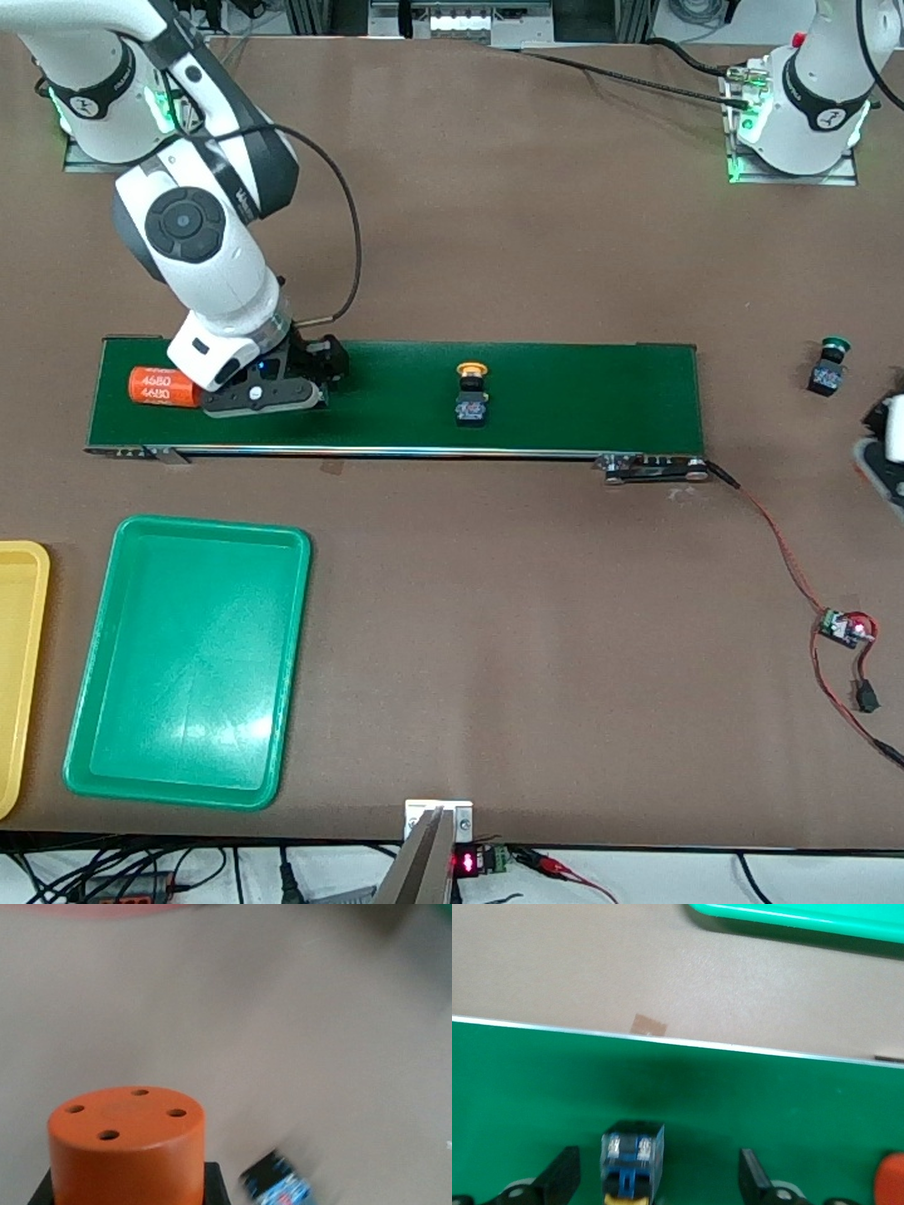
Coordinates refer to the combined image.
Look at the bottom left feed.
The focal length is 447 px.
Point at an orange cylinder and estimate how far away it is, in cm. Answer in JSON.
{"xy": [125, 1180], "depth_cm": 10.6}
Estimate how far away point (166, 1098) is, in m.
0.135
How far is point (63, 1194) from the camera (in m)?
0.116
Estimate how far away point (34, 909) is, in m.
0.243
